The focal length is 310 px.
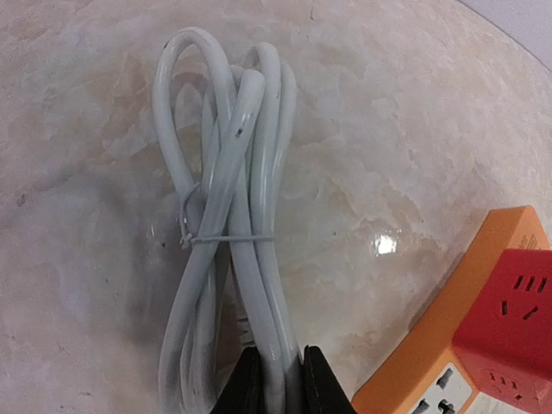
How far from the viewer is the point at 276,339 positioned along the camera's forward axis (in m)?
0.08

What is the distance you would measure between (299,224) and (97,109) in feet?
0.36

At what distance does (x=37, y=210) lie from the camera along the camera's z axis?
0.353ft

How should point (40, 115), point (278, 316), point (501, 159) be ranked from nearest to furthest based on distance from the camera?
point (278, 316), point (40, 115), point (501, 159)

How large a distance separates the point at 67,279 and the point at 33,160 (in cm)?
5.7

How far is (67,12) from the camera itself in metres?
0.12

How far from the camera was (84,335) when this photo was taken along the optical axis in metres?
0.11

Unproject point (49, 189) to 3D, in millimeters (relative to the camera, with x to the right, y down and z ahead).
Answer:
(-102, -8, 110)

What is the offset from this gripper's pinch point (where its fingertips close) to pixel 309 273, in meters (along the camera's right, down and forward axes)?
(0.013, -0.021, 0.041)

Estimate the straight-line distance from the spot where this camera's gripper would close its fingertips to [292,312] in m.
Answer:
0.04

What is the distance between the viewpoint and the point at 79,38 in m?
0.12

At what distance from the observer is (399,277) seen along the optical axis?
147mm

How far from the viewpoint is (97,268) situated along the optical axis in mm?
113

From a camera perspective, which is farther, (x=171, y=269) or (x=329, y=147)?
(x=329, y=147)

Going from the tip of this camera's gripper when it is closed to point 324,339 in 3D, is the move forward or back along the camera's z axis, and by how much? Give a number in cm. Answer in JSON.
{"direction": "forward", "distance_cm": 3.9}

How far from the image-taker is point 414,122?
0.16m

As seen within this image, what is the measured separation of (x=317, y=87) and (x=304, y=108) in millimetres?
15

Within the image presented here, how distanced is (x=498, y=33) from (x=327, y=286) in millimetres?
293

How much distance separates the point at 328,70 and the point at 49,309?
181mm

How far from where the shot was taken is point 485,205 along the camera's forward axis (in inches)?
6.67

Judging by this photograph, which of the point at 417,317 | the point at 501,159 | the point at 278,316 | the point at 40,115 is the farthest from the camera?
the point at 501,159

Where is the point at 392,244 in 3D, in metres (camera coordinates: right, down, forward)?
(0.059, 0.019, 0.147)

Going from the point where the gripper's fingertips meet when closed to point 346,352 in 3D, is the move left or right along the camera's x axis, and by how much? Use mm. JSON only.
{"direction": "right", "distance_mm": 33}

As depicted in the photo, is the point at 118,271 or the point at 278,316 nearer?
the point at 278,316

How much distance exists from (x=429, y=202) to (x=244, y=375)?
134 millimetres

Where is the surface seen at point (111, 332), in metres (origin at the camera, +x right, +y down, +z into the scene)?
(-0.071, 0.054, 0.111)

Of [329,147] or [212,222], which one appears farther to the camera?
[329,147]
